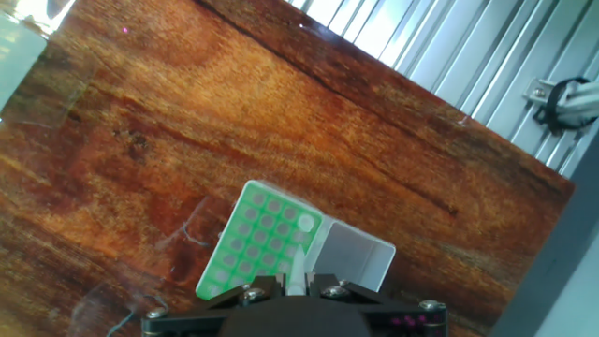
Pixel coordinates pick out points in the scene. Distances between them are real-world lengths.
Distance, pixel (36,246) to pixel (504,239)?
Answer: 24.1 inches
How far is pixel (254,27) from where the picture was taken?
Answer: 21.8 inches
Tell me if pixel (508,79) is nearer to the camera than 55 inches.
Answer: Yes
